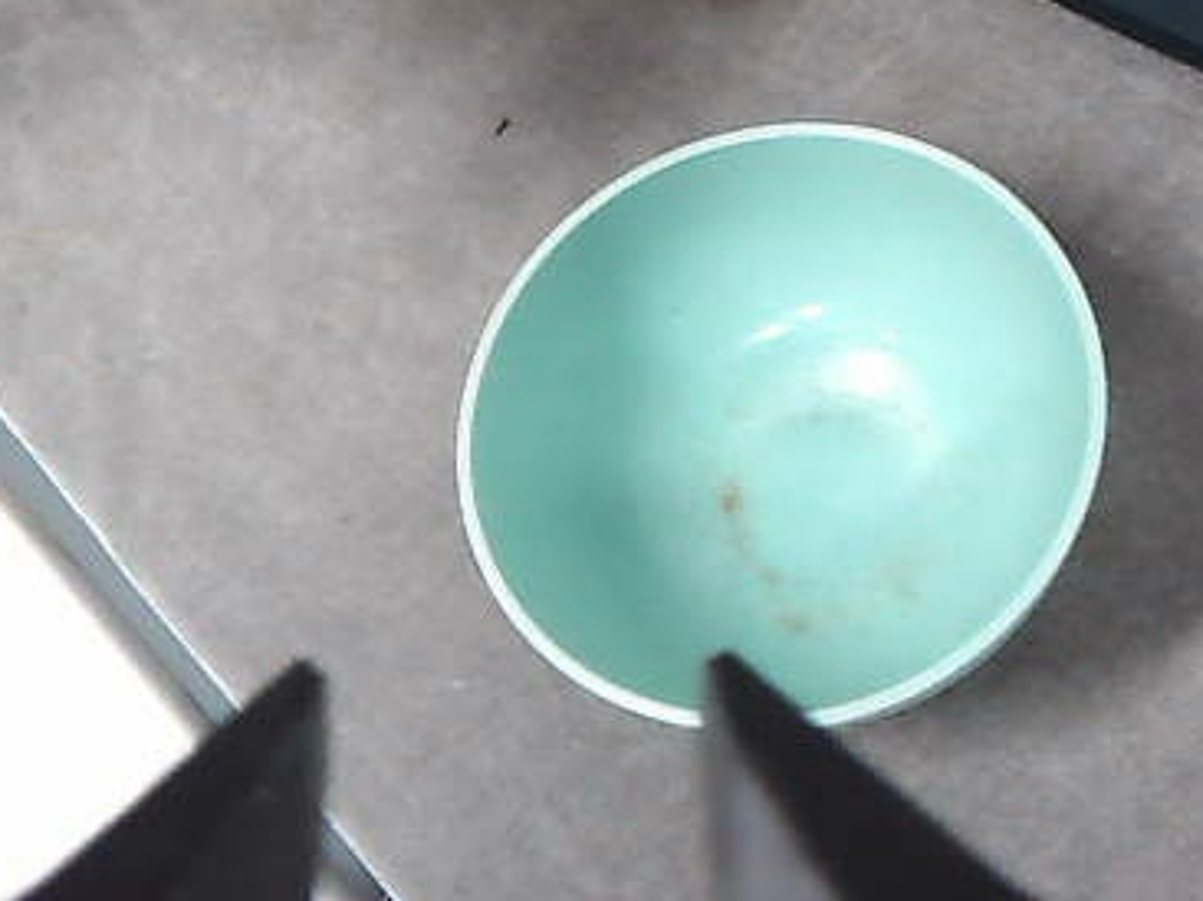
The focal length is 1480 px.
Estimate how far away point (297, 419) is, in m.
0.381
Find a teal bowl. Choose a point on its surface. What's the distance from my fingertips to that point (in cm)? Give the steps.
Where the fingertips would meet: at (518, 706), depth ≈ 12.3 cm
Teal bowl: at (783, 419), depth ≈ 32.8 cm
Forward = object depth - fingertip depth = 32.8 - 12.3 = 20.5 cm
Right of the fingertips ≈ 6.0 cm
Down from the fingertips ≈ -1.5 cm
Total distance = √(forward² + right² + down²) = √(20.5² + 6.0² + (-1.5)²) = 21.4 cm
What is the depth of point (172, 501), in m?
0.385
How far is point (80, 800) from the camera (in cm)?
35.9
